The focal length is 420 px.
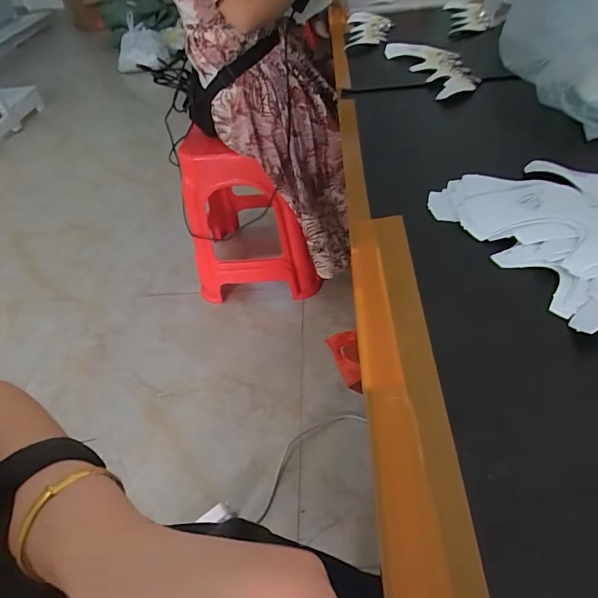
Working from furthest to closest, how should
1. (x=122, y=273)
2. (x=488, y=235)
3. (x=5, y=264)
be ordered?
(x=5, y=264)
(x=122, y=273)
(x=488, y=235)

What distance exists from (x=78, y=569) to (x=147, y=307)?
1224 mm

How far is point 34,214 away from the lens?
1810 mm

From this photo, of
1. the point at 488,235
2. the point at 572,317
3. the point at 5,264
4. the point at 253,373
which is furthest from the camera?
the point at 5,264

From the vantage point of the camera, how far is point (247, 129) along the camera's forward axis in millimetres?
942

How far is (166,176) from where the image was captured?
6.125ft

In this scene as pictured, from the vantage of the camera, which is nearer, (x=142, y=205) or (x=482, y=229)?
(x=482, y=229)

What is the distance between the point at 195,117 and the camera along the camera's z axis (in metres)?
1.055

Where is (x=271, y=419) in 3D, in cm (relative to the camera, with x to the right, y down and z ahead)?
(-6.9, 30.1, 105.7)

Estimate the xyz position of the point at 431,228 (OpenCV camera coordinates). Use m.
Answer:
(0.117, -0.062, 0.373)

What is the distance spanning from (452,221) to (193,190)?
92.5cm

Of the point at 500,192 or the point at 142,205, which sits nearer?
the point at 500,192

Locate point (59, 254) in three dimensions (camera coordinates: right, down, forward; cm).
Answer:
(-85.8, -16.0, 151.7)

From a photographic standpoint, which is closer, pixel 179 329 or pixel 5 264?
pixel 179 329

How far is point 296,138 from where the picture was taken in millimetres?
1024

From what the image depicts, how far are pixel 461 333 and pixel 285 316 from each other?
3.123 ft

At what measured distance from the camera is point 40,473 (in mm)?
218

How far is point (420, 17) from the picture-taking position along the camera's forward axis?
81.5 centimetres

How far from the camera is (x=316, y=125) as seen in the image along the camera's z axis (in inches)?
39.94

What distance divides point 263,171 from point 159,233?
67.4cm

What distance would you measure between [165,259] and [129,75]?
163.6 centimetres

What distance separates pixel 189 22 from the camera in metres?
0.883

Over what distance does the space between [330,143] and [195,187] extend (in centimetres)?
38.2
